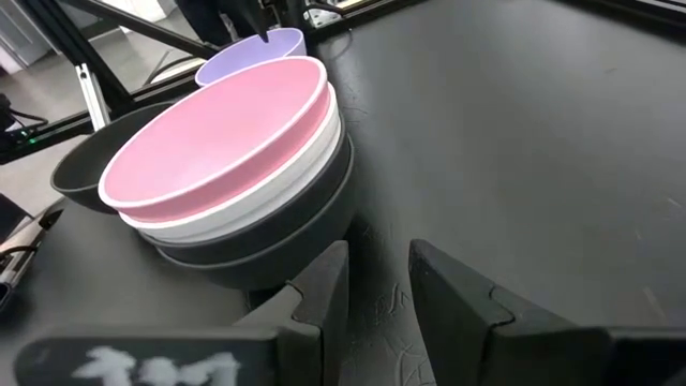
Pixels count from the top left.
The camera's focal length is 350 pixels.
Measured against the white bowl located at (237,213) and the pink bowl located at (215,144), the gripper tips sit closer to the white bowl.
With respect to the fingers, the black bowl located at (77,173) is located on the left.
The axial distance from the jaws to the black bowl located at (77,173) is 25.7 cm.
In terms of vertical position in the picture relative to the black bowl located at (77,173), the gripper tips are further down.
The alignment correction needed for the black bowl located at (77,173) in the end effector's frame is 30.0 cm to the left and 5.3 cm down.
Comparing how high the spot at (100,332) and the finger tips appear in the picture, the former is lower.
